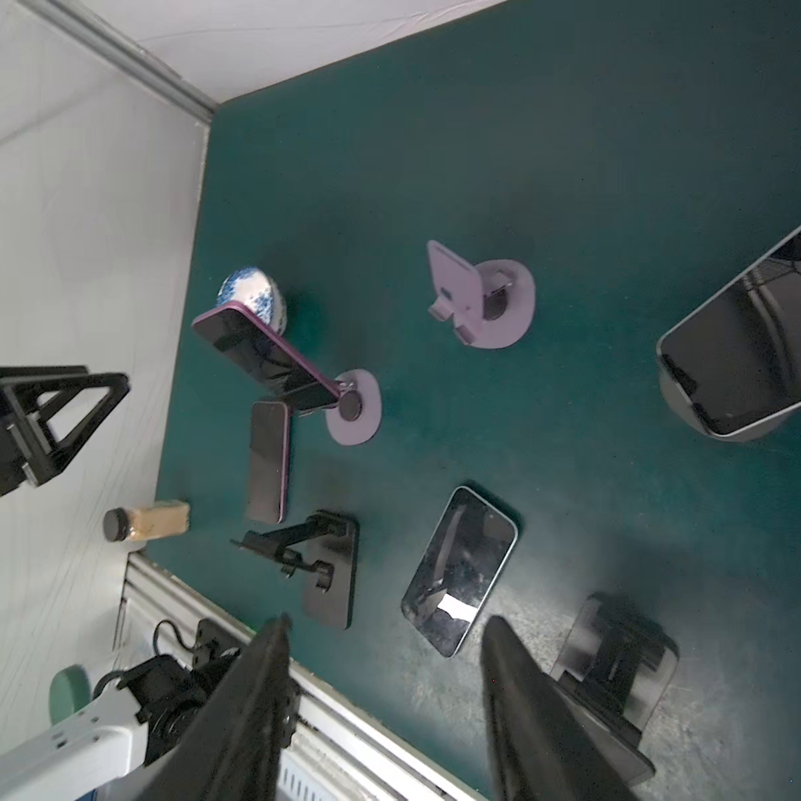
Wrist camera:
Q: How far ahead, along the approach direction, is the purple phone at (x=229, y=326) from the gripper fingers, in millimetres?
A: Around 315mm to go.
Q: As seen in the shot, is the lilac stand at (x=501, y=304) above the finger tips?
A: Yes.
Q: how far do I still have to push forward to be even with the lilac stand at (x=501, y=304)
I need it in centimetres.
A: That'd be 36.9cm.
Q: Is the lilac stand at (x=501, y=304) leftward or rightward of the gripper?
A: For the lilac stand at (x=501, y=304), it's right.
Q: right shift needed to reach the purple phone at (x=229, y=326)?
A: no
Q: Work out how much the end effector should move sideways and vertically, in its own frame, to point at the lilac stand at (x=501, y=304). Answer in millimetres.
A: You'd move 119mm right and 39mm down.
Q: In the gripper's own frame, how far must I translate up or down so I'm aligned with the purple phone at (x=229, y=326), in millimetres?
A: Move 42mm down.
